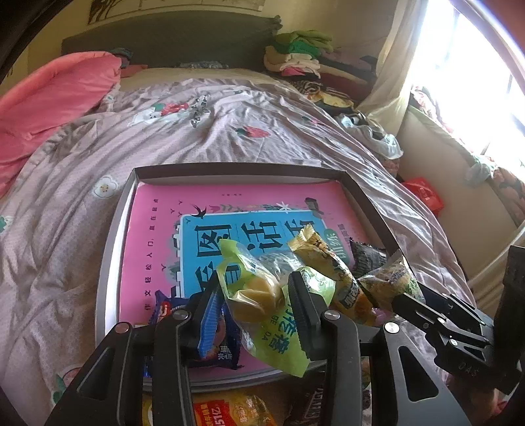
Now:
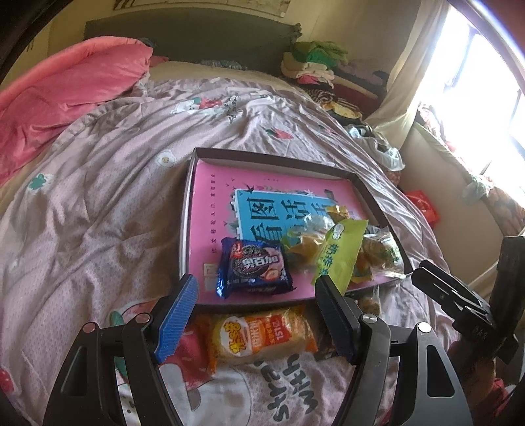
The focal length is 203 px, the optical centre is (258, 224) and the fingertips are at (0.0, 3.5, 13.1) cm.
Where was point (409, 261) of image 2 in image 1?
[421, 279]
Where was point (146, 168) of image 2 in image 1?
[82, 203]
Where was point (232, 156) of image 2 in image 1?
[181, 171]
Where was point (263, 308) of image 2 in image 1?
[196, 393]
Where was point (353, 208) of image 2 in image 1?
[344, 221]
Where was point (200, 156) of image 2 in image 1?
[141, 177]
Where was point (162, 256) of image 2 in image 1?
[89, 317]
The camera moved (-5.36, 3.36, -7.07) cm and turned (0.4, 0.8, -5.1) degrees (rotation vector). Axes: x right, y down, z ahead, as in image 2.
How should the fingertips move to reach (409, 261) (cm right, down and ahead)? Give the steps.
In image 1: (421, 279)
Lens distortion: too large to triangulate
Depth ≈ 23.7 cm
Right of the camera ≈ 22.5 cm
Down from the camera ≈ 5.6 cm
From the fingertips = (right, down, depth) - fingertips = (22.5, 5.6, 23.7) - (0.0, 3.5, 13.1) = (22.5, 2.1, 10.6) cm
Between the fingers? no
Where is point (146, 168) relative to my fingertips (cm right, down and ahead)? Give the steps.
In image 1: (82, 203)
Lens distortion: too large to triangulate
Depth ≈ 23.8 cm
Right of the camera ≈ -15.3 cm
Down from the camera ≈ -7.6 cm
From the fingertips = (right, down, depth) - fingertips = (-15.3, -7.6, 23.8) - (0.0, 3.5, 13.1) = (-15.3, -11.1, 10.7) cm
Between the fingers? no
